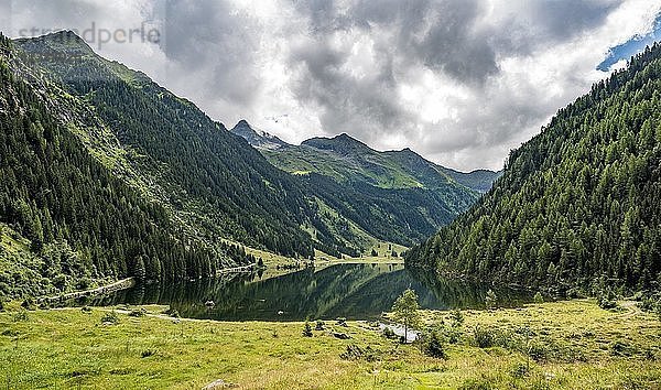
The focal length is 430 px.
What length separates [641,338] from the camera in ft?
192

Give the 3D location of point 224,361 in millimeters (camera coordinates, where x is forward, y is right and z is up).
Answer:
(38938, -9600, -15072)

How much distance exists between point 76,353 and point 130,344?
5896 mm

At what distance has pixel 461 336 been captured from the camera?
200 feet

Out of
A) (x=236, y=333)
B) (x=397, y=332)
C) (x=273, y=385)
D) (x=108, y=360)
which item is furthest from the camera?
(x=397, y=332)

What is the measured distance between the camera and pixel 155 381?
31141 mm

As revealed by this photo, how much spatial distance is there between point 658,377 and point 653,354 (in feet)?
104

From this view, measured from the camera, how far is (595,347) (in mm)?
53781

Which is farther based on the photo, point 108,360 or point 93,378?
point 108,360

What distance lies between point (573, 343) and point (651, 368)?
32.5m

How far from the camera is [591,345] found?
182 ft

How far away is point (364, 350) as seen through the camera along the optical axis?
47312 mm

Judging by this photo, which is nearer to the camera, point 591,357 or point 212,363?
point 212,363

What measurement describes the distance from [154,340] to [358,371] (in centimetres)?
2851

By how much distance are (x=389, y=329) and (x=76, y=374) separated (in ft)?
144

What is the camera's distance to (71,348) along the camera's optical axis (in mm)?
42531

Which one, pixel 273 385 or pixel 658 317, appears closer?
pixel 273 385

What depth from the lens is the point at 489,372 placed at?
1091 inches

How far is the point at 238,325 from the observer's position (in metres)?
74.2

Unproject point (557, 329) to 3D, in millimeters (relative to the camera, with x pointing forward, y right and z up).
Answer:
(68750, 36273, -21518)

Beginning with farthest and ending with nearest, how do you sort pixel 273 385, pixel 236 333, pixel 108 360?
pixel 236 333, pixel 108 360, pixel 273 385

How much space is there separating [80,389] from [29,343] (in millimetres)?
21069
